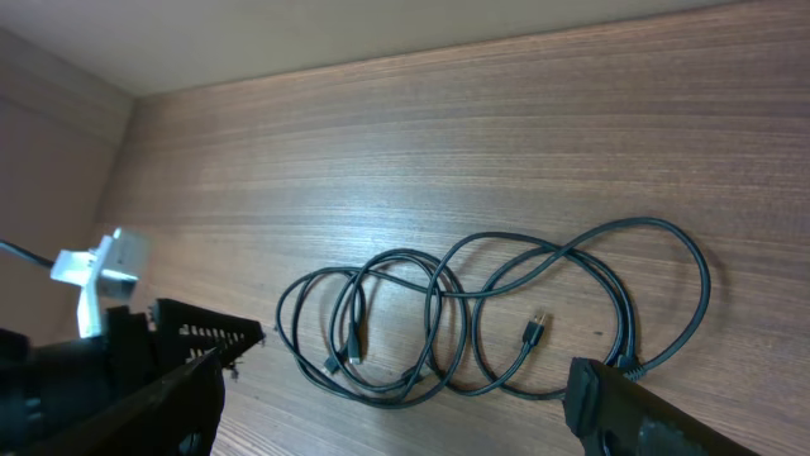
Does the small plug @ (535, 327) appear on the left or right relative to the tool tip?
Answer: right
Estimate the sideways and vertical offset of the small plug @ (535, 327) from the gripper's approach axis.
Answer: right 0.119 m, then down 0.162 m
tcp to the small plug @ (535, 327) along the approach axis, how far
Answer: 0.224 m
